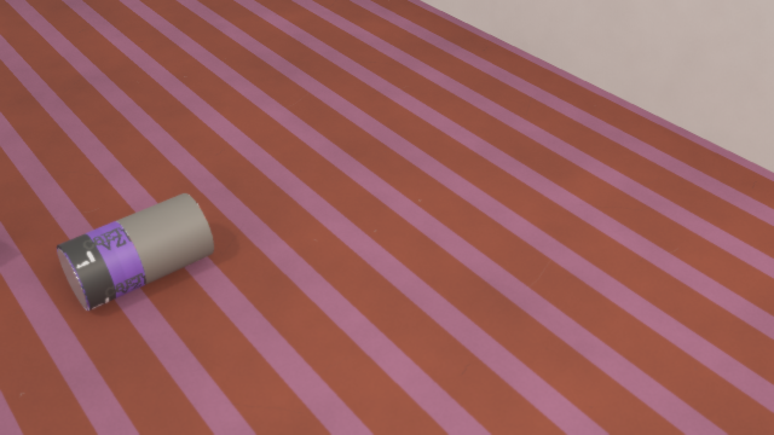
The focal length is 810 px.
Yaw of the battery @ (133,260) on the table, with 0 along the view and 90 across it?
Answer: 52 deg
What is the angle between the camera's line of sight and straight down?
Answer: 52 deg
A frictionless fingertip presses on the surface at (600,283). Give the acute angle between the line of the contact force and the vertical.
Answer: 0 deg
